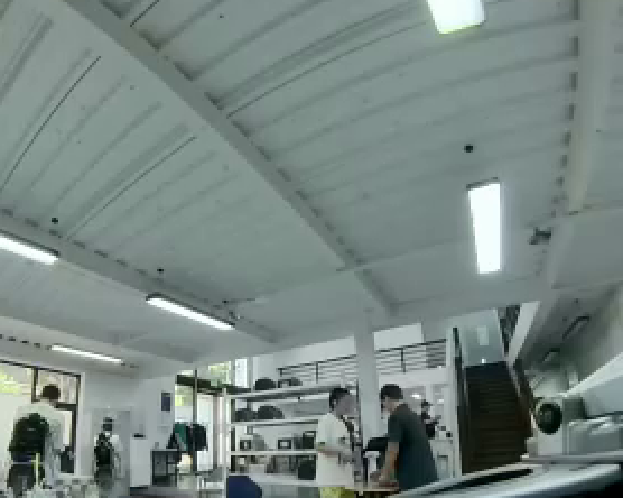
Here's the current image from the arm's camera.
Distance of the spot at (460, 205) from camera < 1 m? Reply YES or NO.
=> NO
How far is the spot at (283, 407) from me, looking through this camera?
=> ~433.8 cm
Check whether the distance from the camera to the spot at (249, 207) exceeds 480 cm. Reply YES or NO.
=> NO
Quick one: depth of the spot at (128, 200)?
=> ~248.2 cm
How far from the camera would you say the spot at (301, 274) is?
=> ~366.5 cm
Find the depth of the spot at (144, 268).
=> ~328.2 cm
